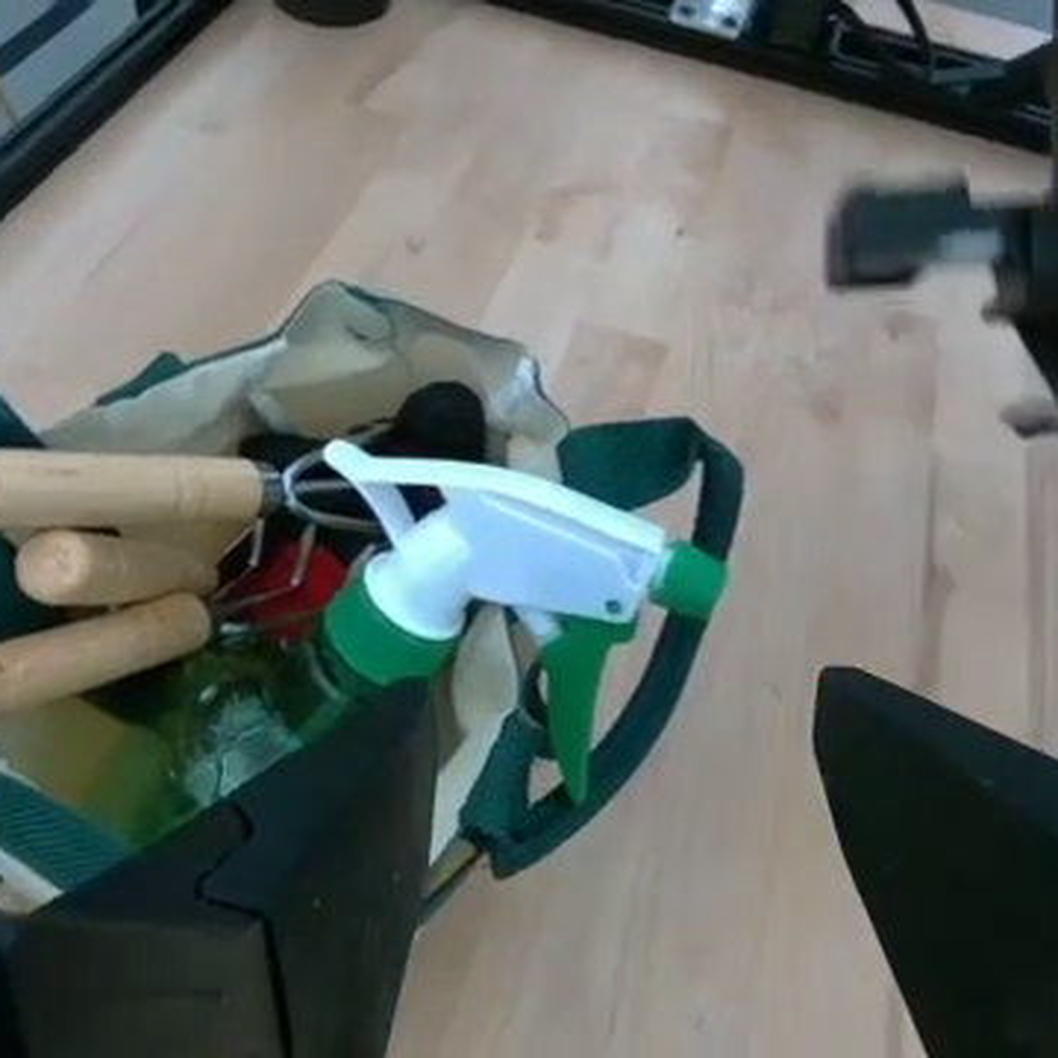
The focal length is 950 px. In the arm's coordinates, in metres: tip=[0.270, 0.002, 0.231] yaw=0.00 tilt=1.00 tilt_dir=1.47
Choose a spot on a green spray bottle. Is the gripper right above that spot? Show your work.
Green spray bottle: pixel (436, 574)
Where the gripper would land: (451, 1048)
Gap right in the image ≈ -0.019 m
Gap up in the image ≈ 0.071 m
Image right, in the arm's axes = (cos(yaw), sin(yaw)) = (cos(0.00), sin(0.00)) = (1.000, 0.000)
Image up, in the arm's axes = (-sin(yaw), cos(yaw)) = (0.000, 1.000)
Move = gap right * image right + gap up * image up = -0.019 * (1.000, 0.000) + 0.071 * (0.000, 1.000) = (-0.019, 0.071) m
New position = tip + move = (0.270, 0.002) + (-0.019, 0.071) = (0.251, 0.073) m
Distance to move = sqrt((-0.019)^2 + 0.071^2) = 0.073 m
Lined up (within 0.02 m)? 0.073 >= 0.02, so no
